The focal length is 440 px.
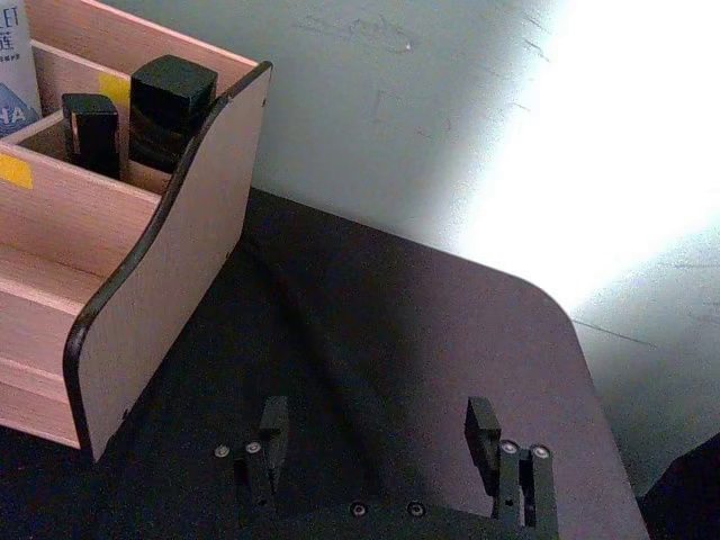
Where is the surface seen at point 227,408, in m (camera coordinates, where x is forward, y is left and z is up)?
(0.244, 0.072, -0.077)

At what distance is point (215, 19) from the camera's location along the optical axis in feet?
1.086

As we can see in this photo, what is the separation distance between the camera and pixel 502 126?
36.1 cm

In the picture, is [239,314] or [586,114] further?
[586,114]

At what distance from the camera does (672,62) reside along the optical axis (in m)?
0.318

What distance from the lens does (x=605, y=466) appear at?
30.3 centimetres

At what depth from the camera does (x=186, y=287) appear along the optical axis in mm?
250

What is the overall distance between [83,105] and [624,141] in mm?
378

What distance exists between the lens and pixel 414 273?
386 mm

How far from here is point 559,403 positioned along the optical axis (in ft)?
1.090

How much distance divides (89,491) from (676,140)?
0.457 meters

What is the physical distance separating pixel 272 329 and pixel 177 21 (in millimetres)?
247

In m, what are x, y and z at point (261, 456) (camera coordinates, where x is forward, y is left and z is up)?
(0.132, 0.029, -0.056)

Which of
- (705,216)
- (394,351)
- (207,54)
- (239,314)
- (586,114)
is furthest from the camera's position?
(705,216)

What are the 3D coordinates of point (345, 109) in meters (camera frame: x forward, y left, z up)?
(0.364, 0.010, 0.132)

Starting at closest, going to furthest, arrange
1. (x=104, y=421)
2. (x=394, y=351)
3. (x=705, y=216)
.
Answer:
1. (x=104, y=421)
2. (x=394, y=351)
3. (x=705, y=216)

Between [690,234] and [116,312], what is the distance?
0.470 meters

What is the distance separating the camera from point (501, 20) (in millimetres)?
312

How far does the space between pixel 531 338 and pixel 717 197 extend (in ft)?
0.673

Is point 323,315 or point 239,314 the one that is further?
point 323,315

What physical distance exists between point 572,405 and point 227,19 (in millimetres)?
391

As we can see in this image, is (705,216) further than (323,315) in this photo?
Yes

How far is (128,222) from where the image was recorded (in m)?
0.201
